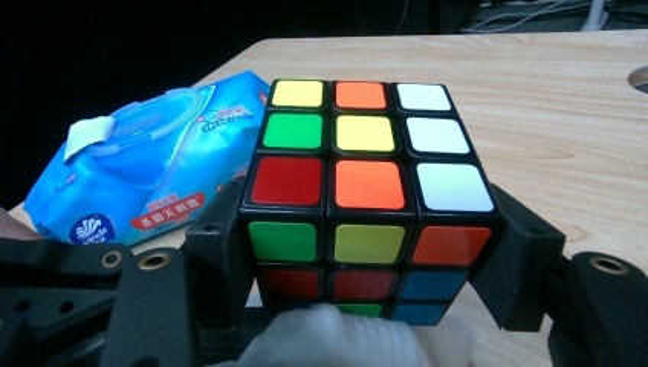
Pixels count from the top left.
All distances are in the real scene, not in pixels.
Distance between the spot at pixel (466, 153) and the spot at pixel (263, 175) please
Roughly is fine.
Answer: 5 cm
How long would a straight line from the spot at pixel (416, 276) to the spot at pixel (20, 92) be? Roughly is fine.
Answer: 72 cm
Estimate the distance that separates the spot at pixel (323, 272) and the spot at pixel (288, 124). Roughly is fine.
Answer: 4 cm
the depth at the spot at pixel (323, 272)? Roughly is fine.
Answer: 9 cm
Which one is farther, camera-wise: the spot at pixel (263, 175) or the spot at pixel (20, 92)?
Answer: the spot at pixel (20, 92)
What's the range from the camera to the spot at pixel (534, 321)? Roughly is fine.
Answer: 8 cm
